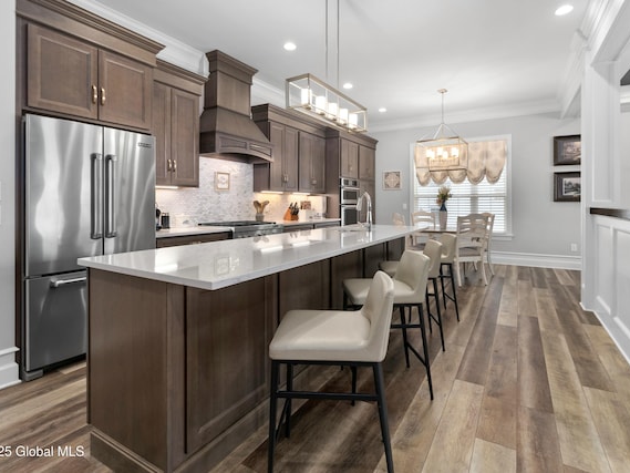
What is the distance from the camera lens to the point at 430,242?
112 inches

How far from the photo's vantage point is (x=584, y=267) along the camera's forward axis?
12.4 ft

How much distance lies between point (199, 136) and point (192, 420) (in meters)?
3.42

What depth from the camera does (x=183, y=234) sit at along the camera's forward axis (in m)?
3.43

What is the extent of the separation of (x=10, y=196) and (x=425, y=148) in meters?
5.28

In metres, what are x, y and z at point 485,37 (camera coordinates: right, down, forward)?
(1.80, -2.11, 3.84)

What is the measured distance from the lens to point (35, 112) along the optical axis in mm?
2486

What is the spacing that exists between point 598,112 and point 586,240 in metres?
1.25

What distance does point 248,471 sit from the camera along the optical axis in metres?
1.51

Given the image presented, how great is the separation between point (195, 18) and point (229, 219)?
92.6 inches

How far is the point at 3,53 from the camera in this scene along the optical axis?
7.53ft

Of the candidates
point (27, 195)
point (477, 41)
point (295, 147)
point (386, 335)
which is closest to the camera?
point (386, 335)

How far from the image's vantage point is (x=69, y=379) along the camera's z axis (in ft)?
7.95

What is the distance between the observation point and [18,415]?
1.98m

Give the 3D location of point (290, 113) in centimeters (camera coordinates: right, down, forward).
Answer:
(-36, -180, 542)

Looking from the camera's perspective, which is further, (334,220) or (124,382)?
(334,220)

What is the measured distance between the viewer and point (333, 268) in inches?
101

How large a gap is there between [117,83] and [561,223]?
6.64 m

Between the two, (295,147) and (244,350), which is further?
(295,147)

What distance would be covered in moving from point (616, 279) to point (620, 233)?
1.32 ft

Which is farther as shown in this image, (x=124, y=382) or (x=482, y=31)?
(x=482, y=31)

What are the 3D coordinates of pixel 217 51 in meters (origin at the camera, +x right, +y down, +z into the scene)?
(-1.11, -2.10, 4.22)

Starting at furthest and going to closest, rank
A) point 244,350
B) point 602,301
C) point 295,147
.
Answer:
point 295,147
point 602,301
point 244,350
